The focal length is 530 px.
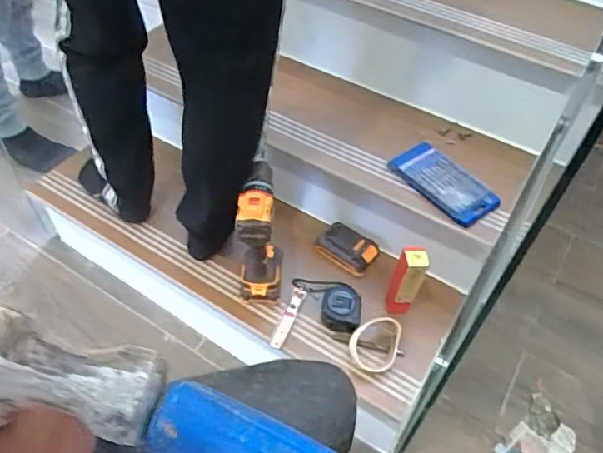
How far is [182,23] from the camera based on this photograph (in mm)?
720

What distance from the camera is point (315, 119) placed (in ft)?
3.577

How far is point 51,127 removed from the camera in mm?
1511

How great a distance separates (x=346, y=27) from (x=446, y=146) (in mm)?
311

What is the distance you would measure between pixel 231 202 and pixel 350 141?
313 mm

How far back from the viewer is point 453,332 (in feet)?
3.351

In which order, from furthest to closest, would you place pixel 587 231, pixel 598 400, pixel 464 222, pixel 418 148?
1. pixel 587 231
2. pixel 598 400
3. pixel 418 148
4. pixel 464 222

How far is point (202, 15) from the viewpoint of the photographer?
0.717 m

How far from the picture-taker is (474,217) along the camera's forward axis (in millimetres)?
909

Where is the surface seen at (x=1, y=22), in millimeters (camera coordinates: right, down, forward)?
(-689, -469, 1218)

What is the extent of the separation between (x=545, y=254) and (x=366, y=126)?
2.026ft

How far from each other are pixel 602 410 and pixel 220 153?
0.945 metres

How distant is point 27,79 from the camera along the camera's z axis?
5.278ft

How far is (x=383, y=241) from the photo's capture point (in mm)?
1073

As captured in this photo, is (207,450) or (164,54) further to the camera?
(164,54)

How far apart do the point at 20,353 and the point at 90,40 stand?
824 mm

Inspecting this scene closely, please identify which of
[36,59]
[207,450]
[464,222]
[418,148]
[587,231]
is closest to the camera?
[207,450]

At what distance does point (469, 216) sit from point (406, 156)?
16.9 centimetres

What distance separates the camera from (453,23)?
3.111 ft

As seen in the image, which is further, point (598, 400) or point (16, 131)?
point (16, 131)

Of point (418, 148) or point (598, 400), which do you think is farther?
point (598, 400)

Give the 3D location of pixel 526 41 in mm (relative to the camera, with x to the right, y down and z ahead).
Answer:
(391, -322, 922)

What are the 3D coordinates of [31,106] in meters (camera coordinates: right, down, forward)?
(-0.819, -0.365, 1.610)
